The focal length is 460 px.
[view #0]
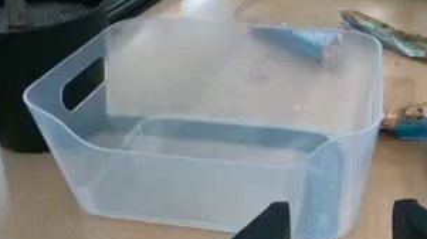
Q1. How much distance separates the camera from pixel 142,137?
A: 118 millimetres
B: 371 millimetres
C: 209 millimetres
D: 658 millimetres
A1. B

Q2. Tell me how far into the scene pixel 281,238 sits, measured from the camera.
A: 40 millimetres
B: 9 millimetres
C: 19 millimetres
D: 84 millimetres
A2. D

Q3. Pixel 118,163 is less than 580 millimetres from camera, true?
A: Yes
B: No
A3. A

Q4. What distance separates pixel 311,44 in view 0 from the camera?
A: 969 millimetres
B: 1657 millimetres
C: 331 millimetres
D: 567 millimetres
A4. C

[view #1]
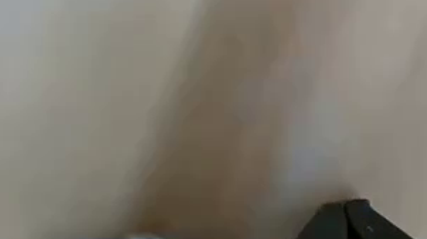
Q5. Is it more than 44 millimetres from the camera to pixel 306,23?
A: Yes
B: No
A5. A

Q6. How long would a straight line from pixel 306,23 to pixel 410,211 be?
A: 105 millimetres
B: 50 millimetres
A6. B

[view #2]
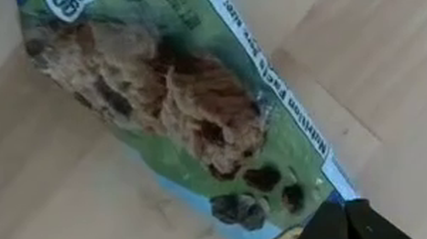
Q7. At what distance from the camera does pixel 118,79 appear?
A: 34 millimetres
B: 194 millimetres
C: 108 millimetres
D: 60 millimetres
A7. C

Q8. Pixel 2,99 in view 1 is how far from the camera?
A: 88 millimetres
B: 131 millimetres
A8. A

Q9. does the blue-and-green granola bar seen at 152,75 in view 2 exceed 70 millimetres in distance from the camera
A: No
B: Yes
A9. B

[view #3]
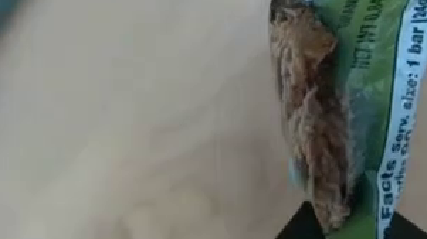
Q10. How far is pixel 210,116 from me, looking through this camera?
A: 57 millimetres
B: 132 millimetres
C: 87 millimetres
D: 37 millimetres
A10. B

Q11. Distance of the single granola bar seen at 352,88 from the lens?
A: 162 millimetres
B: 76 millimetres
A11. B

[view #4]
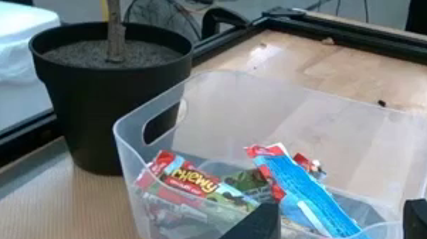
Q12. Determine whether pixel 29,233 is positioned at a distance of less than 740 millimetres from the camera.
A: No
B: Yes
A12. B

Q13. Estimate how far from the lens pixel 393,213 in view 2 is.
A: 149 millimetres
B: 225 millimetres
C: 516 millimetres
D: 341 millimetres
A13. A

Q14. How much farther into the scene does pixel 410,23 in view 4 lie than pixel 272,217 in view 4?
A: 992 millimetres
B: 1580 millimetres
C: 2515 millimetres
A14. A

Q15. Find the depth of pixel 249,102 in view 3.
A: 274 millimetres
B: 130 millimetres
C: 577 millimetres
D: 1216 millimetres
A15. B

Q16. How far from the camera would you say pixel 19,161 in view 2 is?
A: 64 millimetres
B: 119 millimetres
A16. B

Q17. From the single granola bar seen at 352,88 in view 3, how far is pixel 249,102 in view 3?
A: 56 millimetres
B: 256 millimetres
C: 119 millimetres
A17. A

